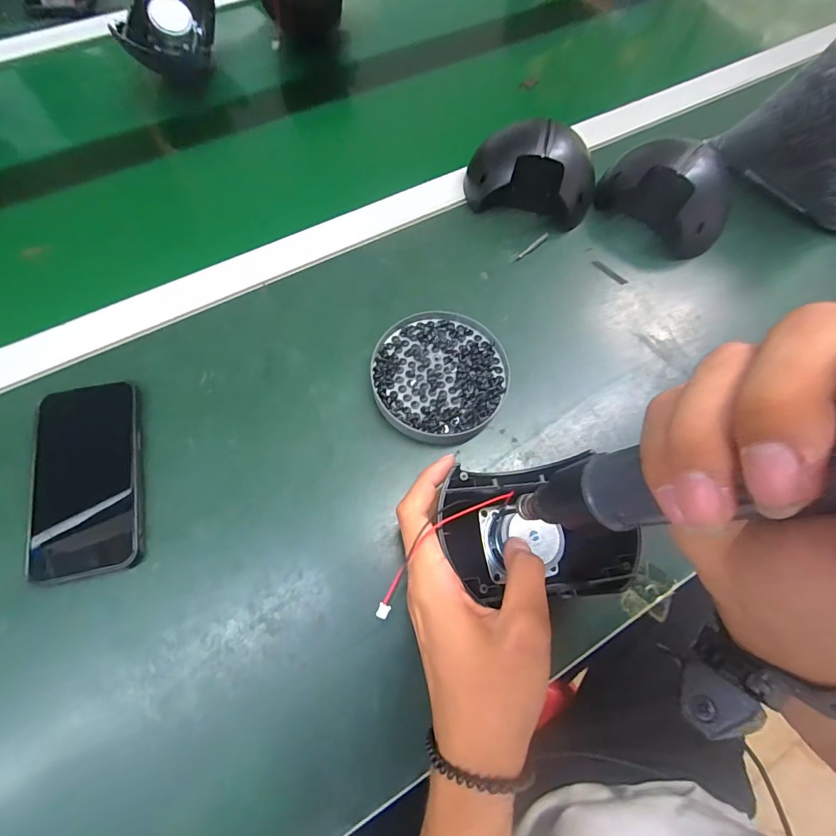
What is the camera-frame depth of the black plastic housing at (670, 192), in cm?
42.3
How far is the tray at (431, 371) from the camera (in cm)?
36.3
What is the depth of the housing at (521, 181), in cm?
42.0
